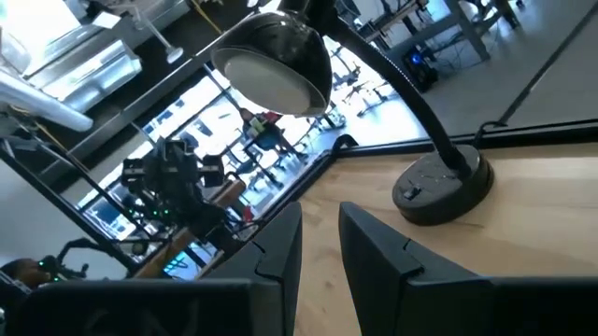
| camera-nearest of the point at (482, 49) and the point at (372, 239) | The point at (372, 239) |
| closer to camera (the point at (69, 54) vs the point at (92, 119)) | The point at (69, 54) |
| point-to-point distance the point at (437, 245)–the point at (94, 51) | 3.7 m |
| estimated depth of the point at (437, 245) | 0.3 m |
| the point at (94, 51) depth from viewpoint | 3.0 m |
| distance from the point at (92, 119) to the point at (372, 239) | 4.2 m |
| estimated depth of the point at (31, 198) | 3.0 m |
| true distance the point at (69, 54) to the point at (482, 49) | 3.9 m |
